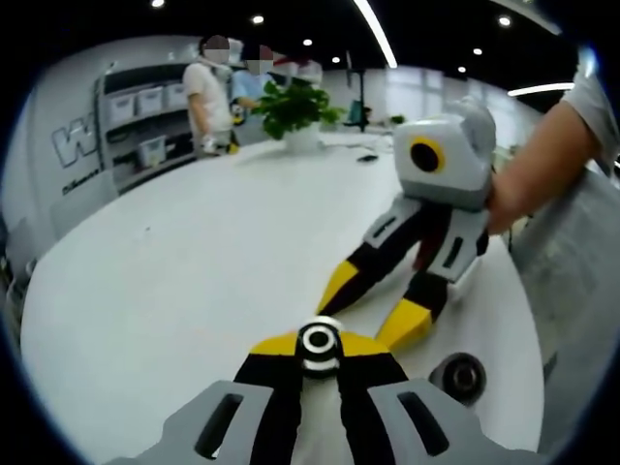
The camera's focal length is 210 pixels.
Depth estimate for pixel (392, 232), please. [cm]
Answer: 15.5 cm
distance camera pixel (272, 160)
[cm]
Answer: 69.0 cm
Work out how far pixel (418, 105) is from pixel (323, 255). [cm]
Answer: 528.4 cm
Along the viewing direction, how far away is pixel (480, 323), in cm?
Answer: 13.0 cm
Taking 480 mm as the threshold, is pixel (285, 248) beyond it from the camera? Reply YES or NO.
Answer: NO
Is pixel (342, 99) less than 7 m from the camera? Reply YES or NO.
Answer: YES
